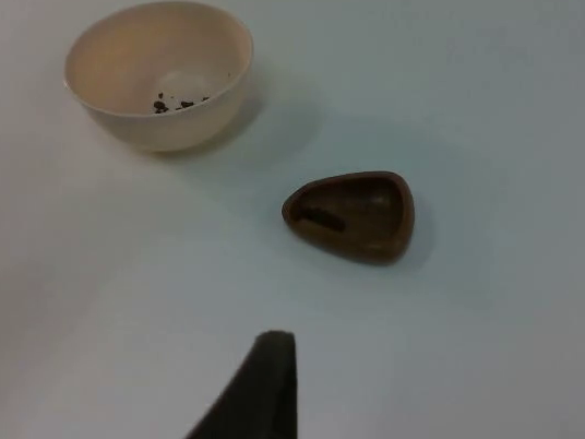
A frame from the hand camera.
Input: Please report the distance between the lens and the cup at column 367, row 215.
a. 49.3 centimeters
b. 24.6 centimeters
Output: a
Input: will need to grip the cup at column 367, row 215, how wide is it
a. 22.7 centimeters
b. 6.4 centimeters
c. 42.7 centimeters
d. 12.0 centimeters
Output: b
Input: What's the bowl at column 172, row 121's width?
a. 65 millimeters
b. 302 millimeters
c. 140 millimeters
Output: c
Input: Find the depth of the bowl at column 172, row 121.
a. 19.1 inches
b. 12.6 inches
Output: a
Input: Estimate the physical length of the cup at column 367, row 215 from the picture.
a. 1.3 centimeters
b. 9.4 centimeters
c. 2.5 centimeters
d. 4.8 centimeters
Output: b
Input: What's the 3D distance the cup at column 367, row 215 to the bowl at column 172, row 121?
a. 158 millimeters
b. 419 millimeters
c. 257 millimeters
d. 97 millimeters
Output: a
